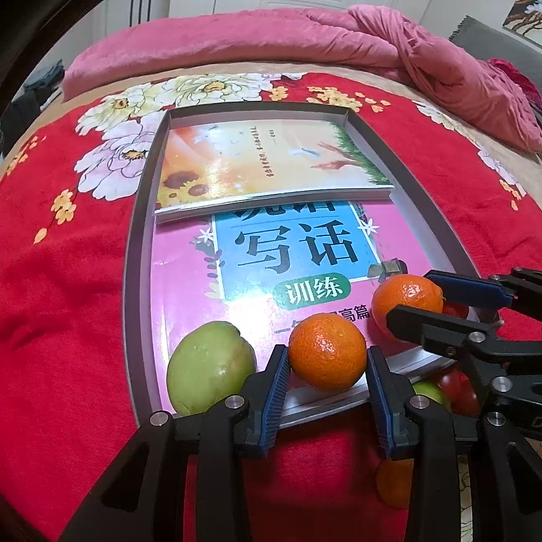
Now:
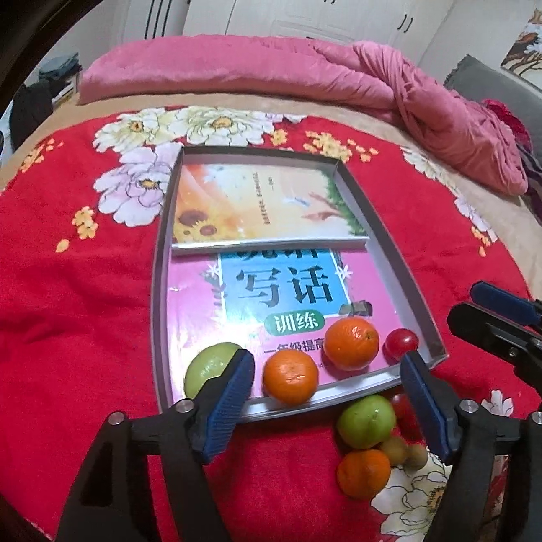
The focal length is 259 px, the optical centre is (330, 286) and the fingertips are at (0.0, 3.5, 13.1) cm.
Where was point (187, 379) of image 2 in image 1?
[169, 374]
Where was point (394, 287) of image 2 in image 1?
[430, 242]
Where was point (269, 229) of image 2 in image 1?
[273, 182]
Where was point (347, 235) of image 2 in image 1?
[368, 184]
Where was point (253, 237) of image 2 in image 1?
[254, 192]
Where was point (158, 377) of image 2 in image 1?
[134, 373]
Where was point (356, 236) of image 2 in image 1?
[379, 185]
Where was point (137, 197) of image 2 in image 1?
[120, 169]
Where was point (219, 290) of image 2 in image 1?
[213, 258]
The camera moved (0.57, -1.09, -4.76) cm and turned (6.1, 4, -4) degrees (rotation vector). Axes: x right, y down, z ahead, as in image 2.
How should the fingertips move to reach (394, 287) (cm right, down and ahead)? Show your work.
In image 1: (430, 242)
Lens distortion: too large to triangulate
Depth by eye ≈ 26.8 cm
Right of the camera ≈ 6.8 cm
Down from the camera ≈ 0.2 cm
Offset = (right, down, depth) - fingertips = (6.8, 0.2, 26.8) - (0.0, 3.5, 13.1) = (6.8, -3.3, 13.7) cm
Between the fingers? no
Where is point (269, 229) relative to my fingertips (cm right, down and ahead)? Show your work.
In image 1: (273, 182)
Lens distortion: too large to triangulate
Depth by eye ≈ 24.4 cm
Right of the camera ≈ -5.9 cm
Down from the camera ≈ -5.6 cm
Offset = (right, down, depth) - fingertips = (-5.9, -5.6, 24.4) - (0.0, 3.5, 13.1) = (-5.9, -9.1, 11.3) cm
Between the fingers? no
